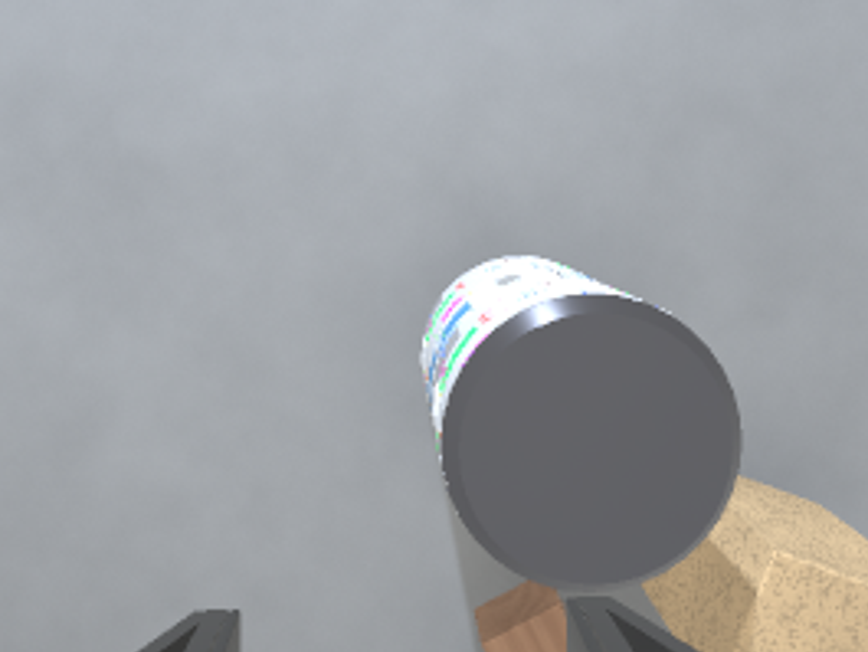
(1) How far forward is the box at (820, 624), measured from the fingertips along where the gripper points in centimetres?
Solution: Around 11.4 cm forward.
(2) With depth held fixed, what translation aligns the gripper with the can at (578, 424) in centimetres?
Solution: It needs 4.3 cm right and 0.6 cm up.
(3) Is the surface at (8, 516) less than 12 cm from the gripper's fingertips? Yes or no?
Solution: No.
